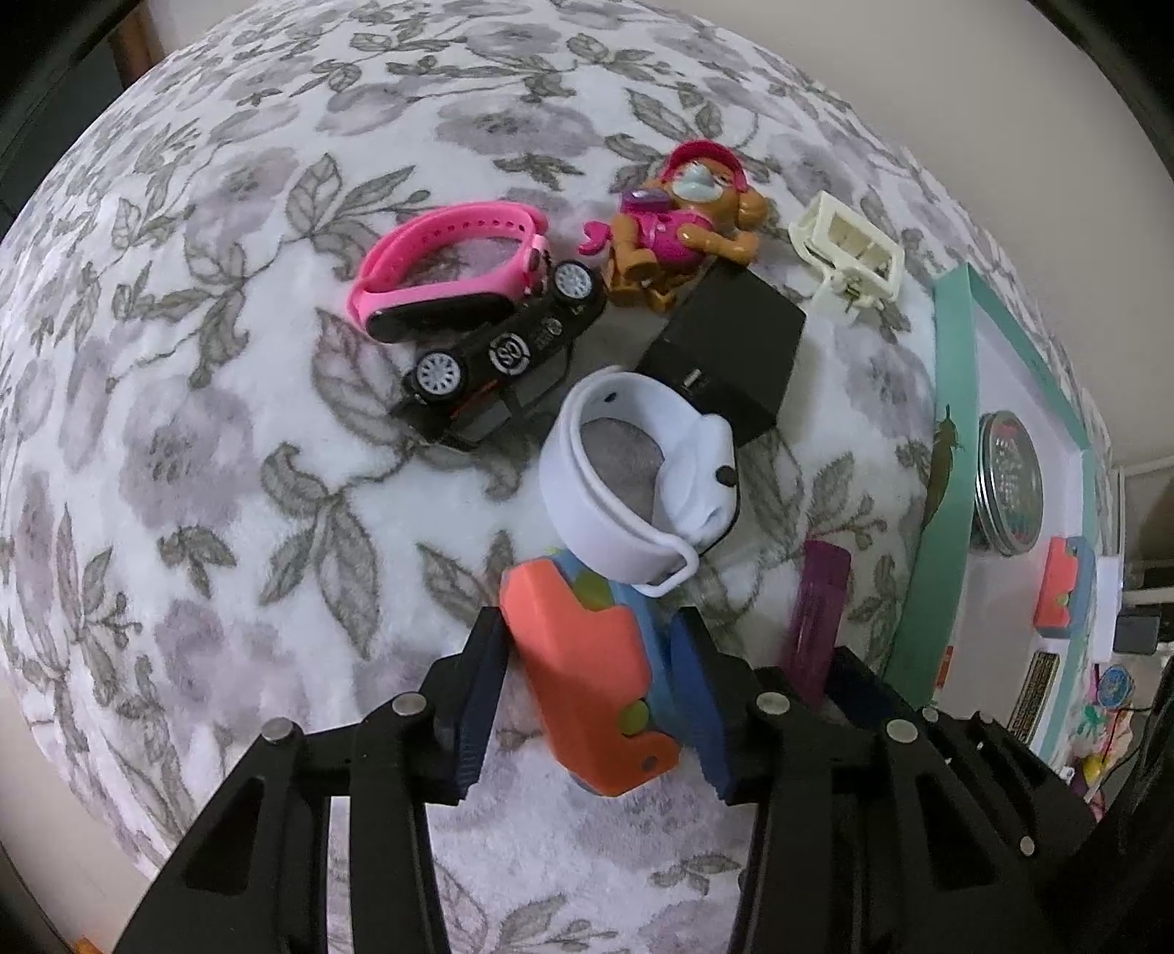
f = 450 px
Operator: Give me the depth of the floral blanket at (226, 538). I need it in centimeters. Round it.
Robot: Close to 11 centimeters.
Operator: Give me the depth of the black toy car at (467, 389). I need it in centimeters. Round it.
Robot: Close to 10 centimeters.
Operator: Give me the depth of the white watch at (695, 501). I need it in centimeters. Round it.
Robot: Close to 11 centimeters.
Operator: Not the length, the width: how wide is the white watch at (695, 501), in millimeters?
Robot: About 49 millimeters.
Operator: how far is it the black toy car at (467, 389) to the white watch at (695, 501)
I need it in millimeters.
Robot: 62 millimeters
